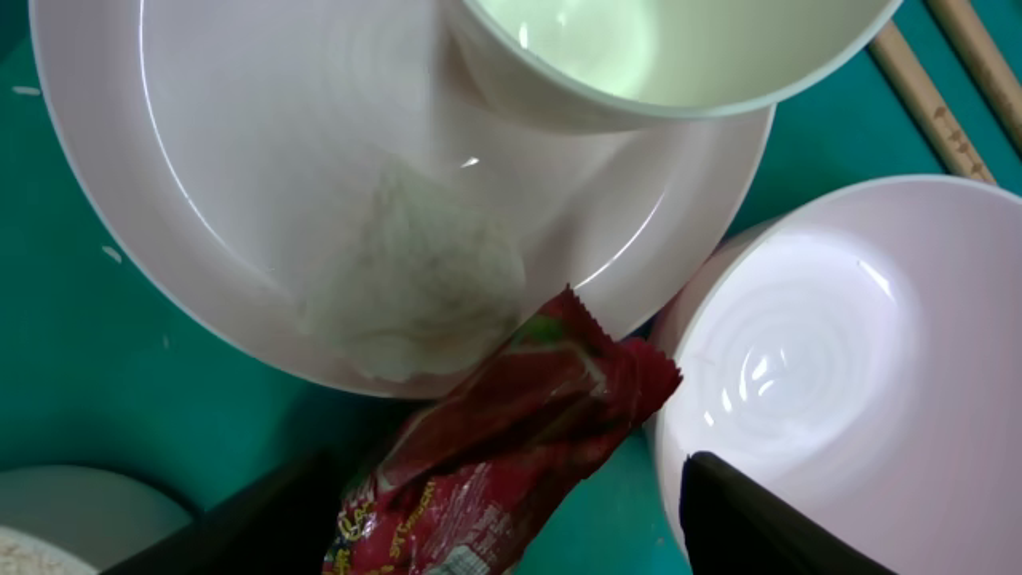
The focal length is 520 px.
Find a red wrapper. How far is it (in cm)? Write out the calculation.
Position in the image: (444, 513)
Edge pixels: (433, 408), (549, 515)
Size in the image = sqrt((549 - 433)^2 + (515 - 408)^2) = 158 px
True size: about 4.0 cm
Distance from the camera = focal length * true size / size in the image = 520 * 4.0 / 158 = 13.2 cm
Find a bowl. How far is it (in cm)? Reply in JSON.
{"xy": [583, 64], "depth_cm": 15.0}
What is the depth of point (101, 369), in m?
0.154
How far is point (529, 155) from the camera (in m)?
0.153
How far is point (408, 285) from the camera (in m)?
0.142
